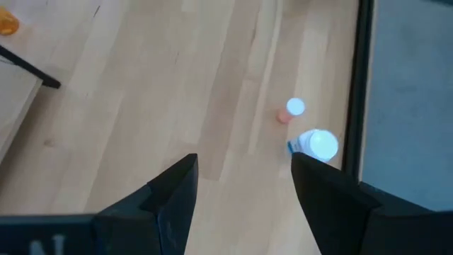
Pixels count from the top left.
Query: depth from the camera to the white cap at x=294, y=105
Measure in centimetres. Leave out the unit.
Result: 33.7
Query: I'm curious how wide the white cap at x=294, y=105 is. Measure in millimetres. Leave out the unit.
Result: 27
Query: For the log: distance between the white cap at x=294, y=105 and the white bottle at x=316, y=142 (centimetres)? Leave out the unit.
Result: 6.5
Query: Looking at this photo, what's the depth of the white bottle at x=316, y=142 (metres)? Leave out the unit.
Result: 0.304
